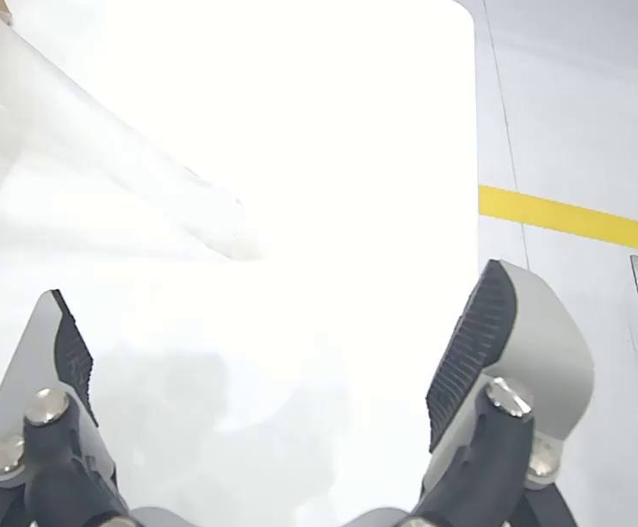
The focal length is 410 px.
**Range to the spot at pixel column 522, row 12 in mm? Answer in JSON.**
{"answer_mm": 1565}

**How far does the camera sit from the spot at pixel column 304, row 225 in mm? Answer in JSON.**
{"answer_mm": 272}

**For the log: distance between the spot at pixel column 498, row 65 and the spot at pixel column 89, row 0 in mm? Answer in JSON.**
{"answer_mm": 1417}

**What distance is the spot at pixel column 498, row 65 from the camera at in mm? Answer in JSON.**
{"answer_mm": 1409}

